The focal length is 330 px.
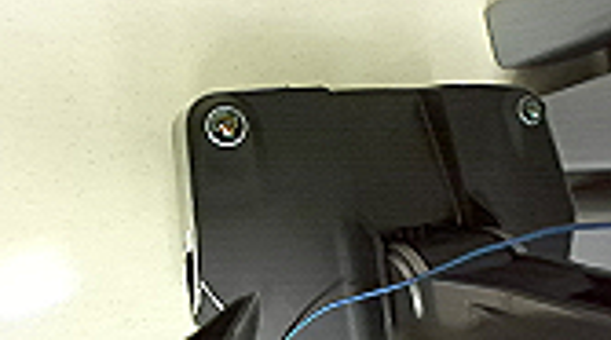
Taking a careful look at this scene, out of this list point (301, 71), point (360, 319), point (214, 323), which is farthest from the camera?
point (301, 71)

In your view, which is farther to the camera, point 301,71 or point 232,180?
point 301,71

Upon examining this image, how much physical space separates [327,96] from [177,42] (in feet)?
1.36

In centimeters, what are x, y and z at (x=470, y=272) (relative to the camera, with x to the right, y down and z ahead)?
(18.6, 11.6, 37.5)

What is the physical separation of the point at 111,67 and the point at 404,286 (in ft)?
2.23

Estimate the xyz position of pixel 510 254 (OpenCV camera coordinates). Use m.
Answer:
(0.249, 0.102, 0.403)

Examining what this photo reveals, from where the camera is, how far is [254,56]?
75.9 centimetres

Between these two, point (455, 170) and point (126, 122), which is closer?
point (455, 170)

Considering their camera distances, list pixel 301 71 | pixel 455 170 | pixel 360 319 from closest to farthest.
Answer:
1. pixel 360 319
2. pixel 455 170
3. pixel 301 71

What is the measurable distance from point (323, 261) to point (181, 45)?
22.00 inches

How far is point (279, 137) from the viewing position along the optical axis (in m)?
0.47

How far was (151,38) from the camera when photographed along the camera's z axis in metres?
0.70

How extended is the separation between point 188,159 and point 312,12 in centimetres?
56.5

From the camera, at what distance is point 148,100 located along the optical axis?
0.69 m

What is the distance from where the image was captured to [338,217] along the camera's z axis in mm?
457

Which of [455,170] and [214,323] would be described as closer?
[214,323]

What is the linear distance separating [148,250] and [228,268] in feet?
1.10

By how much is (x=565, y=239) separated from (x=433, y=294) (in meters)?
0.36

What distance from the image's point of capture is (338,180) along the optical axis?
0.47m

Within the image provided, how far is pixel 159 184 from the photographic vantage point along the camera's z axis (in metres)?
0.69

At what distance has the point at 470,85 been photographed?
576 mm

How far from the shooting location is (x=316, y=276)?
17.11 inches

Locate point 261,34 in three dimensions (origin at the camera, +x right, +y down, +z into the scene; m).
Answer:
(-0.102, -0.315, 0.770)
